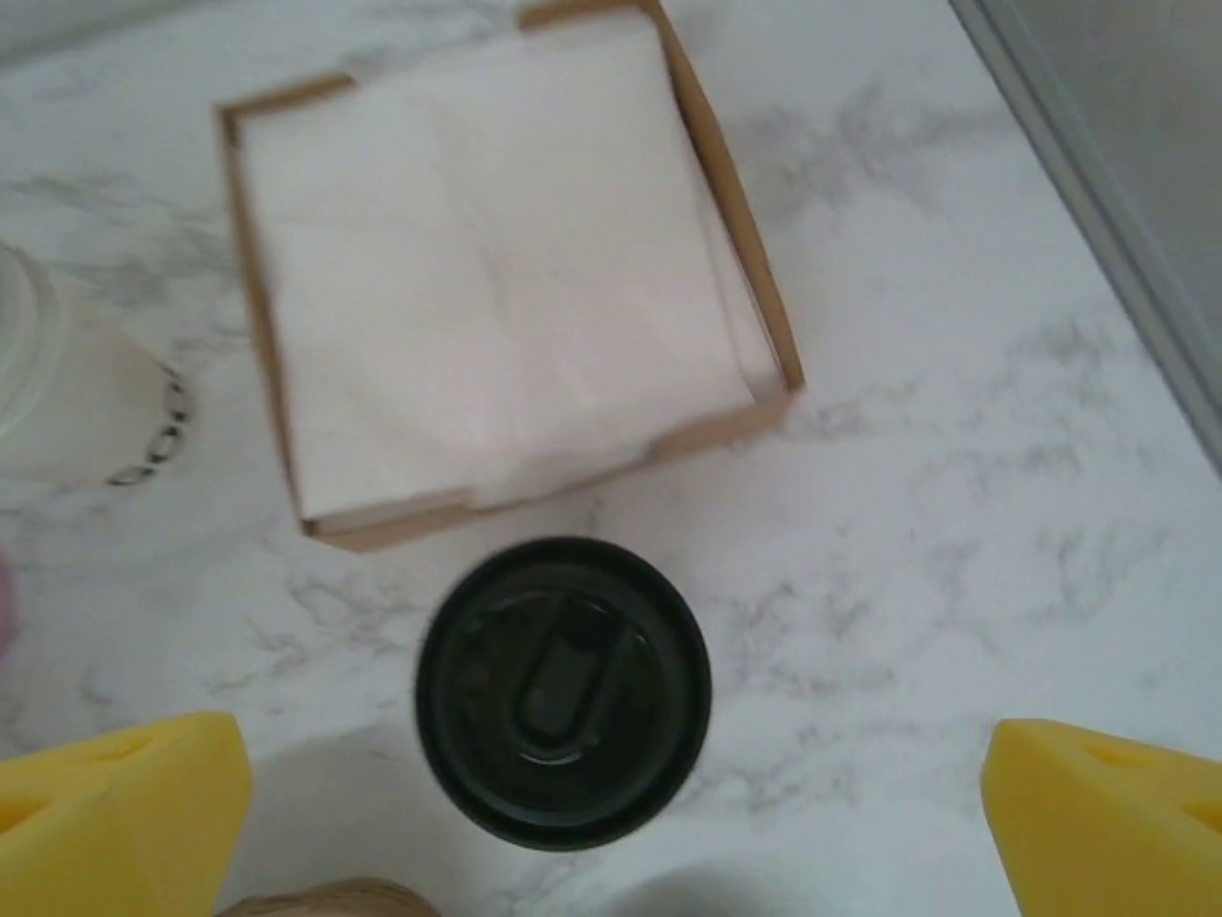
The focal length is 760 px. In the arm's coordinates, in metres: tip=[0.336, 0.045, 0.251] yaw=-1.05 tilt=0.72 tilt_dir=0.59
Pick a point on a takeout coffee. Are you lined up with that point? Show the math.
Takeout coffee: pixel (564, 690)
Spot straight below the gripper: (639, 707)
Gap right in the picture ≈ -0.021 m
Gap up in the picture ≈ 0.005 m
Picture right, in the arm's axes = (cos(yaw), sin(yaw)) = (cos(-1.05), sin(-1.05)) = (0.498, -0.867)
Picture up, in the arm's axes = (-sin(yaw), cos(yaw)) = (0.867, 0.498)
Move = gap right · picture right + gap up · picture up = -0.021 · (0.498, -0.867) + 0.005 · (0.867, 0.498) = (-0.006, 0.021) m
New position = tip + move = (0.336, 0.045) + (-0.006, 0.021) = (0.330, 0.066) m
Length of the move = √((-0.006)² + 0.021²) = 0.022 m
Lined up (within 0.02 m)? 0.022 ≥ 0.02, so no
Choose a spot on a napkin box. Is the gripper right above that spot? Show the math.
Napkin box: pixel (497, 270)
Spot straight below the gripper: (639, 707)
Gap right in the picture ≈ -0.063 m
Gap up in the picture ≈ 0.177 m
Picture right, in the arm's axes = (cos(yaw), sin(yaw)) = (cos(-1.05), sin(-1.05)) = (0.498, -0.867)
Picture up, in the arm's axes = (-sin(yaw), cos(yaw)) = (0.867, 0.498)
Move = gap right · picture right + gap up · picture up = -0.063 · (0.498, -0.867) + 0.177 · (0.867, 0.498) = (0.122, 0.143) m
New position = tip + move = (0.336, 0.045) + (0.122, 0.143) = (0.458, 0.188) m
Length of the move = √(0.122² + 0.143²) = 0.188 m
Lined up (within 0.02 m)? 0.188 ≥ 0.02, so no
